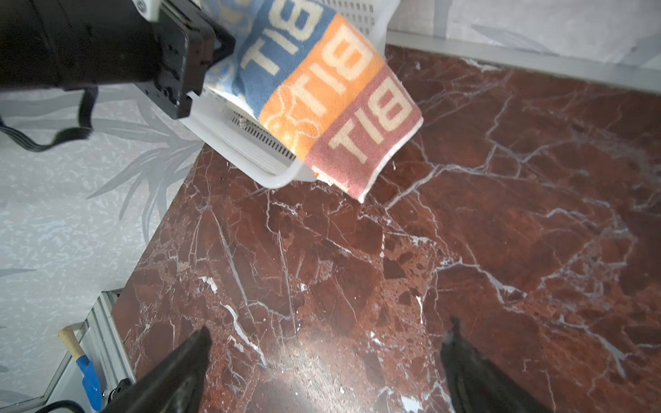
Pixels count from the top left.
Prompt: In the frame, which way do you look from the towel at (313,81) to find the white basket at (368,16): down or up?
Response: up

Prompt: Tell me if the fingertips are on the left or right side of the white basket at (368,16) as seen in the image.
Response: left

